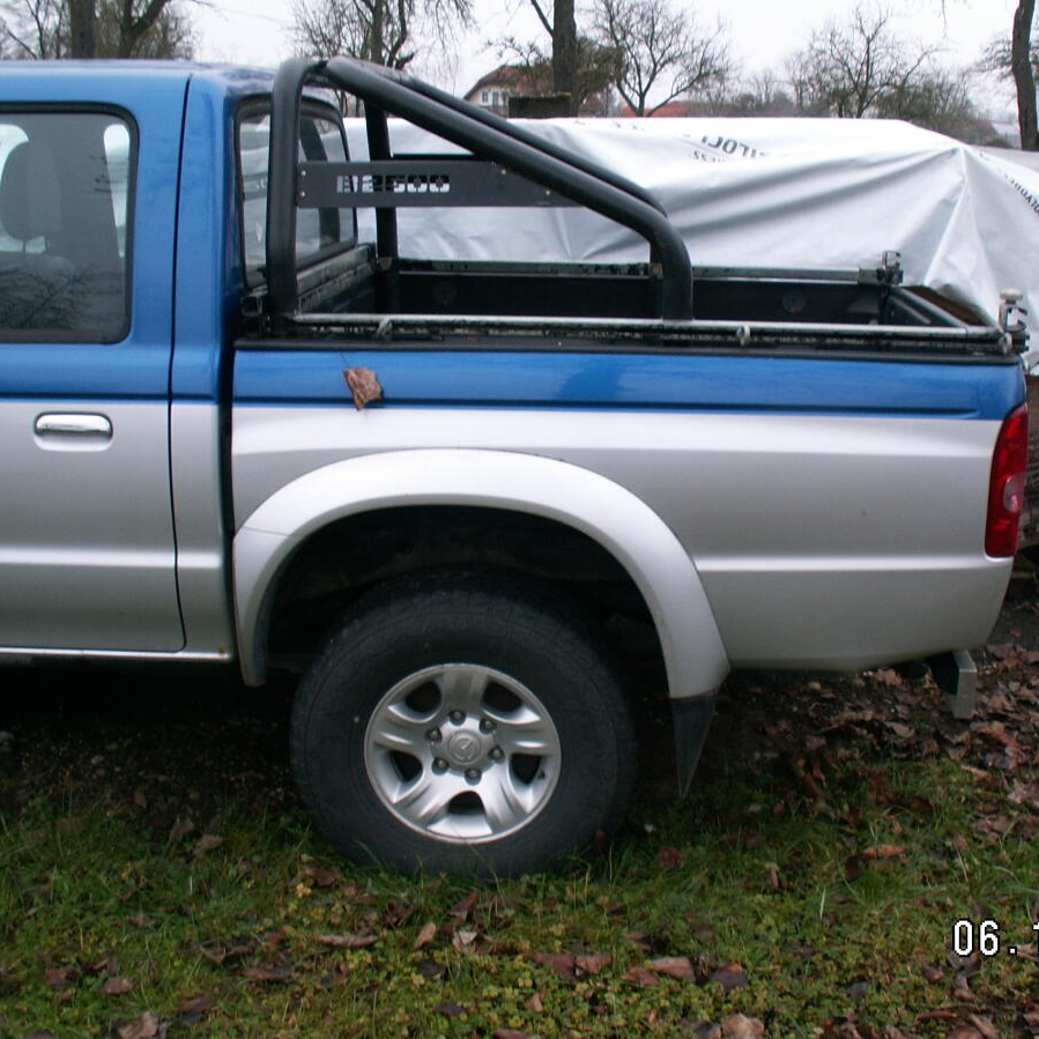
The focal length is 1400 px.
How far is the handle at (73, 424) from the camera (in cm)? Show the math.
Edges: (34, 424), (112, 426)
Real size ≈ 15.4 cm
Apparent size = √((112 − 34)² + (426 − 424)²) = 78 px
Depth = focal length × real size ÷ apparent size = 1400 × 15.4 ÷ 78 = 276.4 cm
